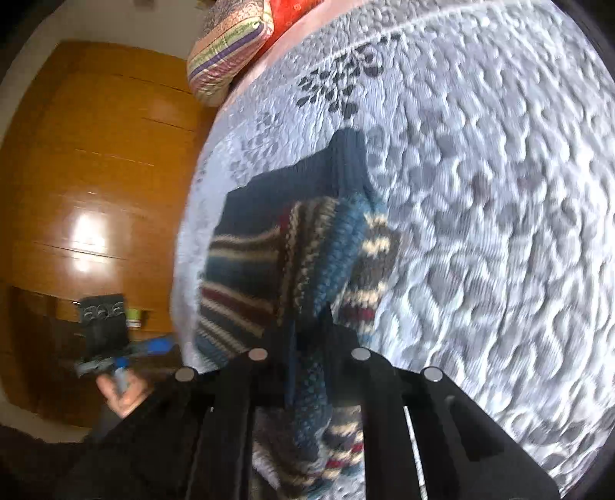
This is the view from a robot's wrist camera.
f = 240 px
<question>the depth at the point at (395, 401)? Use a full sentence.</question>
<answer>Judging by eye, the point at (395, 401) is 5.5 centimetres from the camera.</answer>
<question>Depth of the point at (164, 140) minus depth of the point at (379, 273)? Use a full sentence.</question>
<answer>From the viewpoint, the point at (164, 140) is farther than the point at (379, 273) by approximately 133.3 centimetres.</answer>
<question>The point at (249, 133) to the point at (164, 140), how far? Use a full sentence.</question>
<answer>distance from the point at (249, 133) to the point at (164, 140) is roughly 164.1 centimetres</answer>
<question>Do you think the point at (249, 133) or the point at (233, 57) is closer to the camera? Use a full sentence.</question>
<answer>In the depth comparison of the point at (249, 133) and the point at (233, 57), the closer one is the point at (249, 133).</answer>
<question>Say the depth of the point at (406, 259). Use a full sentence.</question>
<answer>The z-distance from the camera to the point at (406, 259) is 13.5 centimetres.</answer>
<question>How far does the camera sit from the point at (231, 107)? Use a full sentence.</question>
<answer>The z-distance from the camera to the point at (231, 107) is 58.3 centimetres.</answer>
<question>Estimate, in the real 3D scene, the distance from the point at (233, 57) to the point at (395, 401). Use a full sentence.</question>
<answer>Measured point to point, the point at (233, 57) and the point at (395, 401) are 80.3 centimetres apart.</answer>
